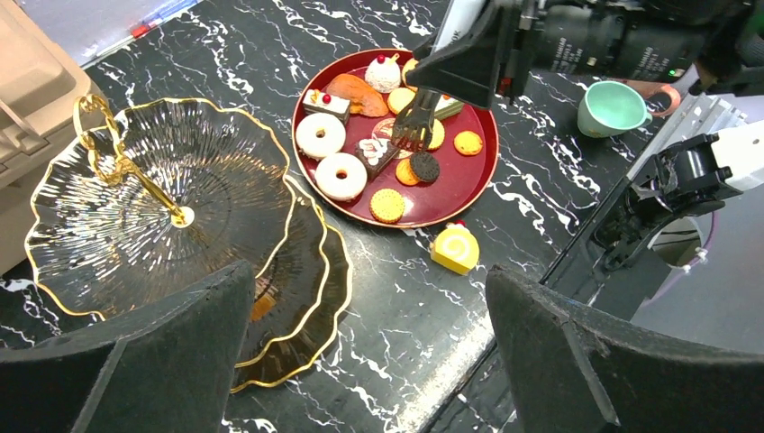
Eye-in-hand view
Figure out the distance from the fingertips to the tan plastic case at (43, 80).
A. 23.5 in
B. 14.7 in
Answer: B.
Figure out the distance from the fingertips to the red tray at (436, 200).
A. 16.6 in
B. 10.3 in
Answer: A.
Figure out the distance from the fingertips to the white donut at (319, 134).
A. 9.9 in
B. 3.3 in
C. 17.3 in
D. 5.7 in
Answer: C.
